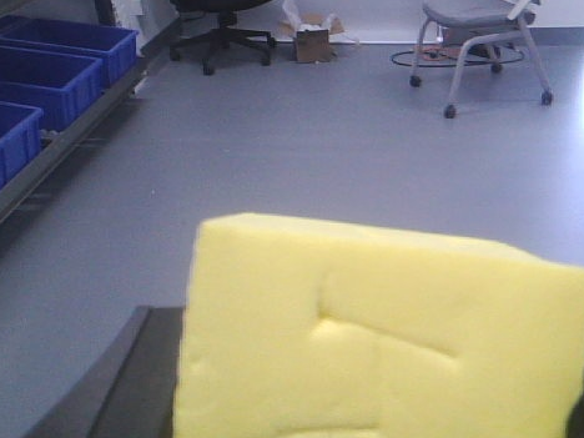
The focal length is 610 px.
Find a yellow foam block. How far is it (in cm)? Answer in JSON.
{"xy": [362, 361], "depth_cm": 7.9}
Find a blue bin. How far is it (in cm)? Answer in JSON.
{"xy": [4, 129], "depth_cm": 203.9}
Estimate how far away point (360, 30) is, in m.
3.837
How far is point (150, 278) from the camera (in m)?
1.840
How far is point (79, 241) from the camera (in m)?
2.025
